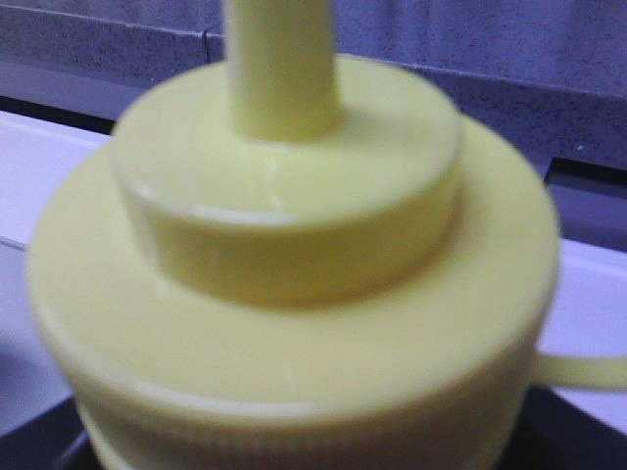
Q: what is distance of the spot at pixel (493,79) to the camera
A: The depth is 26 cm.
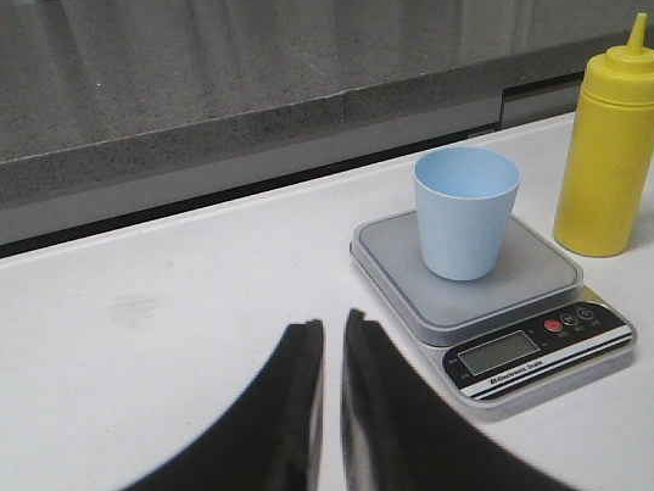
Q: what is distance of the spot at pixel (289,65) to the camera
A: The depth is 69 cm.
